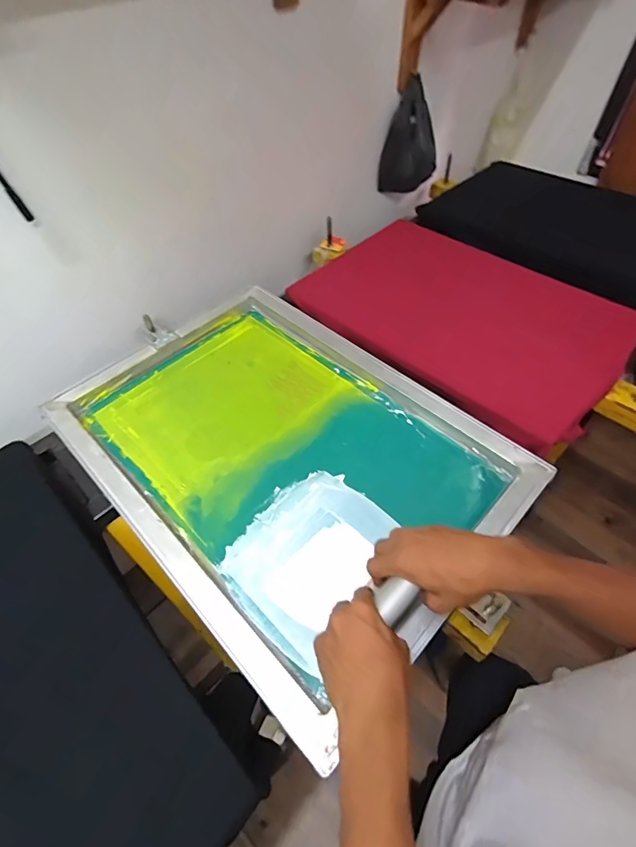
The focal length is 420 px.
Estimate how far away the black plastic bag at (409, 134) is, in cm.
110.6
